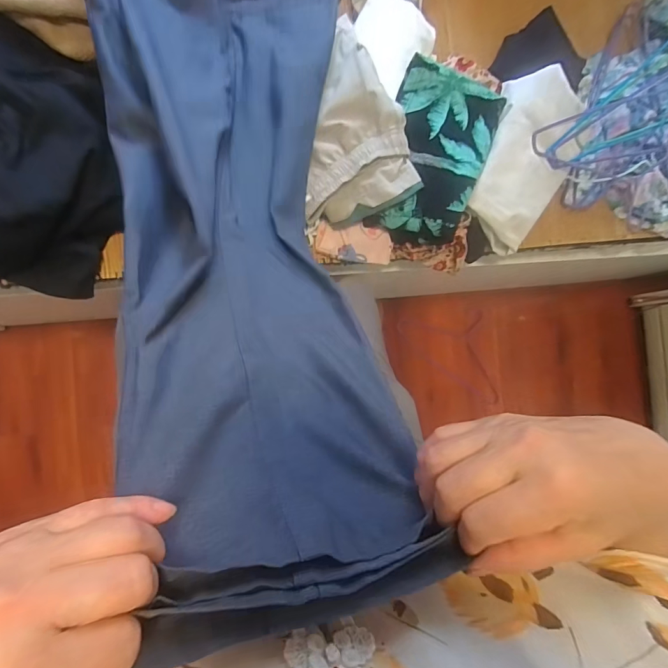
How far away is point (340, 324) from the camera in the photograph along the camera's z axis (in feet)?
1.332

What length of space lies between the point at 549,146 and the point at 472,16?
0.302 metres

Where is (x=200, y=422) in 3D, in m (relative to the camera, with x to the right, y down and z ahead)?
(-0.098, 0.066, 0.272)

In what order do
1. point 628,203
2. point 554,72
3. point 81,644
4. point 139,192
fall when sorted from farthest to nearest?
1. point 628,203
2. point 554,72
3. point 139,192
4. point 81,644

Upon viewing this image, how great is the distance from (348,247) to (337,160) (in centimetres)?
13.2

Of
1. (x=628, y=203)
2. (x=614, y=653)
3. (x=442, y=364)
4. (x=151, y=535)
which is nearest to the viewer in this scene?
(x=151, y=535)

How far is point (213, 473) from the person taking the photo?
240mm

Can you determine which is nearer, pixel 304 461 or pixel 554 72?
pixel 304 461

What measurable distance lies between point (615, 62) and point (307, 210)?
2.325 ft

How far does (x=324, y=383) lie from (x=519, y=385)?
3.445 ft

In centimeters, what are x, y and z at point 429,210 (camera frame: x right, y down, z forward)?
(14.2, -18.7, 64.6)

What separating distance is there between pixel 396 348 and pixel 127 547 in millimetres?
1039

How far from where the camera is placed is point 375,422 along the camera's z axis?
0.308 meters

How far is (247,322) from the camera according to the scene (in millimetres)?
380

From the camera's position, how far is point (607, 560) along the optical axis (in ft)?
0.999

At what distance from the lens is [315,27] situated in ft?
2.151

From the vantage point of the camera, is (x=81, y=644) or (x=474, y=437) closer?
(x=81, y=644)

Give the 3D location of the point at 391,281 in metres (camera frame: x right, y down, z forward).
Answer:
(0.157, -0.146, 1.181)

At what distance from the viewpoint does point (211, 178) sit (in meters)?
0.489

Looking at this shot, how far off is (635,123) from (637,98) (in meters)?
0.041

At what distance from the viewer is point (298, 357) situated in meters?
0.359

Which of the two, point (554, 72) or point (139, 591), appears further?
point (554, 72)

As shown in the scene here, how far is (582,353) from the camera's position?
1262mm
